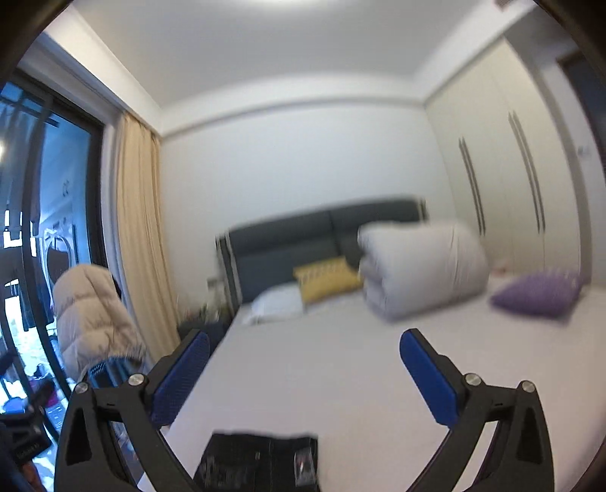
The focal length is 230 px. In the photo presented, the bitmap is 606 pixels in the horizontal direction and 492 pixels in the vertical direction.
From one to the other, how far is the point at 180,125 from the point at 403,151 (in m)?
2.508

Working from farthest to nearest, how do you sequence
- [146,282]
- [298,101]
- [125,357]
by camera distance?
1. [298,101]
2. [146,282]
3. [125,357]

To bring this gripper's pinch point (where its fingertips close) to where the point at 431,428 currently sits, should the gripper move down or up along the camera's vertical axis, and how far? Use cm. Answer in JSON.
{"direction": "down", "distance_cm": 31.7}

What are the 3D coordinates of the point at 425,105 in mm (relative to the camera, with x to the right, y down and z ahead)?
(1492, -1885, 2049)

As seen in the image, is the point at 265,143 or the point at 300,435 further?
the point at 265,143

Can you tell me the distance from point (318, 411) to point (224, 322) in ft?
4.621

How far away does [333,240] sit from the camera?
2019mm

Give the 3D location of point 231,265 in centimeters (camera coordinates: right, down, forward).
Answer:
(-62.3, 3.8, 198.2)

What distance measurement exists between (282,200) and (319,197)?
0.350 metres

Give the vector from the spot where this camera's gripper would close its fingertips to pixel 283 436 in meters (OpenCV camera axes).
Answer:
(-0.046, 0.370, 0.293)

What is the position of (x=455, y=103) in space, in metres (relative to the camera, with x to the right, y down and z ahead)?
(1.555, -1.604, 1.564)

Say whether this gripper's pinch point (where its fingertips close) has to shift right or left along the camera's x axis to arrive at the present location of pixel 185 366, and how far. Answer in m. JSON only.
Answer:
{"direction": "left", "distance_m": 0.052}

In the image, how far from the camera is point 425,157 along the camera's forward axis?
86.11 inches

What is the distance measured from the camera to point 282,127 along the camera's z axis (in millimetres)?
2092

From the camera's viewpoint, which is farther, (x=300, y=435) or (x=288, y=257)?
(x=288, y=257)

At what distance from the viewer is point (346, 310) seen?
1283 millimetres

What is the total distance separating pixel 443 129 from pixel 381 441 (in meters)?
2.809

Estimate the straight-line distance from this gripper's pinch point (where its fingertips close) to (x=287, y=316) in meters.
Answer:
1.315

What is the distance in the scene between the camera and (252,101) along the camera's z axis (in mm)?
2047

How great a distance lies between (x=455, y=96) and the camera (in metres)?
1.513

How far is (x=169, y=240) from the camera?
2.048m

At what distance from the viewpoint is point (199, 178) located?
6.758 feet

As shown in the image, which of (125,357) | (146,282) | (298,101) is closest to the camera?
(125,357)

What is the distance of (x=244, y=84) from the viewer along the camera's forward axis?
2.033 m

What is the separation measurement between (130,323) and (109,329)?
13.8cm

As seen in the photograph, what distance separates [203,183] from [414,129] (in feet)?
7.963
